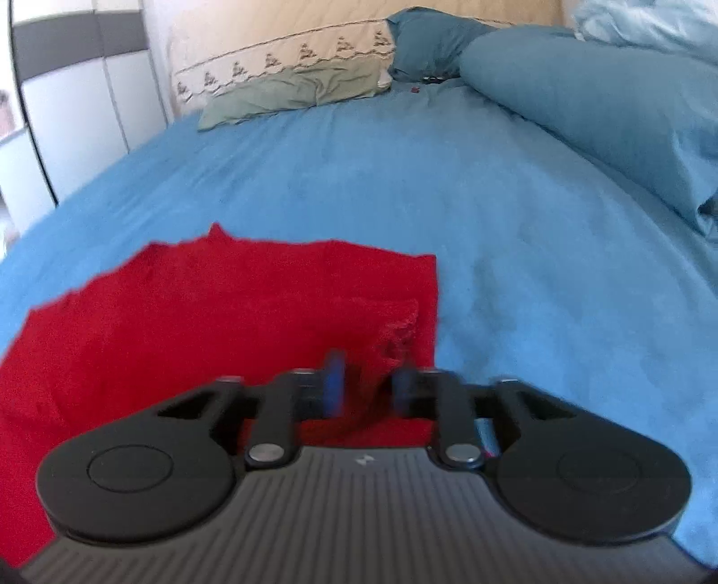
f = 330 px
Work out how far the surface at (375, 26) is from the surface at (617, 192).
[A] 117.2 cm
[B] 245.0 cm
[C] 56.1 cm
[A]
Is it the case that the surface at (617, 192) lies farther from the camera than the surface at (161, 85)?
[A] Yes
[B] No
[B]
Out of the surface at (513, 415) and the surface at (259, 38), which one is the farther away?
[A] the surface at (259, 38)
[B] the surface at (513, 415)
[A]
